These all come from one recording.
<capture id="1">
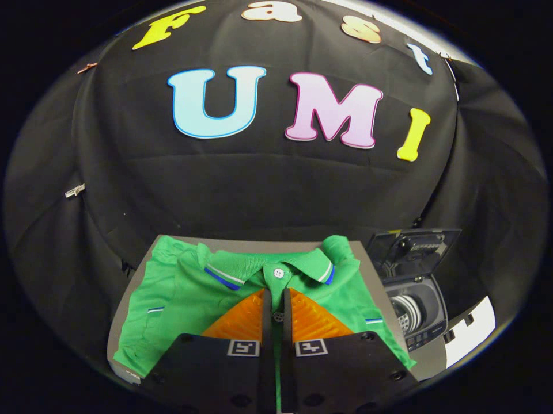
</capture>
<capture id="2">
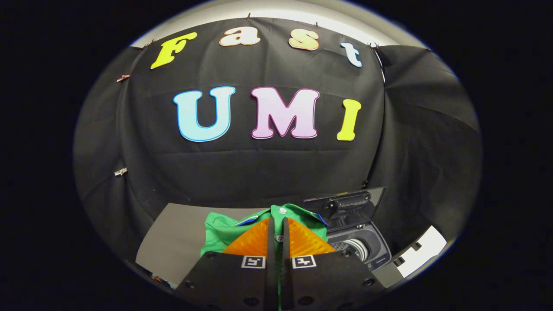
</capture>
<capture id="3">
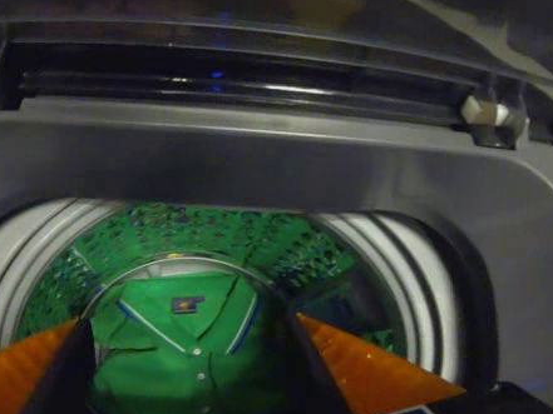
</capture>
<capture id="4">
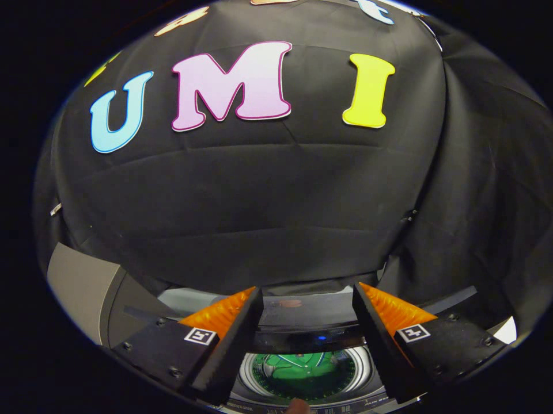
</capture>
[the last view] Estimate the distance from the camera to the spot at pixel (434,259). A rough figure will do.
550 mm

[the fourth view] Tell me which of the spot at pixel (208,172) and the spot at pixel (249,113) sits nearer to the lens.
The spot at pixel (249,113)

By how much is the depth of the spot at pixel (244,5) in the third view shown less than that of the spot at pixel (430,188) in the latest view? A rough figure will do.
415 mm

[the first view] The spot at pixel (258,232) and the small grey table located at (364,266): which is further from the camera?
The spot at pixel (258,232)

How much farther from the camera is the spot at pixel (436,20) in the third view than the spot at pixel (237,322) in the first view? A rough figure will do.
78 mm

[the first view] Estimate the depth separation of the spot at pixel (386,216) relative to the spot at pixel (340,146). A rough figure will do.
210 mm

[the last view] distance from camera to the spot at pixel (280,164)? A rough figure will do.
555 mm

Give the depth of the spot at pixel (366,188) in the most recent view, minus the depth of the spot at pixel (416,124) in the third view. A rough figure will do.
410 mm

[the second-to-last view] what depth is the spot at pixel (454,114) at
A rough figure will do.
203 mm

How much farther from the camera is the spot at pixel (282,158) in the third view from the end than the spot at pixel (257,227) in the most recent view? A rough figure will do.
123 mm

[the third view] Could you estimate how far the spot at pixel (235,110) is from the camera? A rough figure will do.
160 mm

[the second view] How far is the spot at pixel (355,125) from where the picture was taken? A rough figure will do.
803 mm

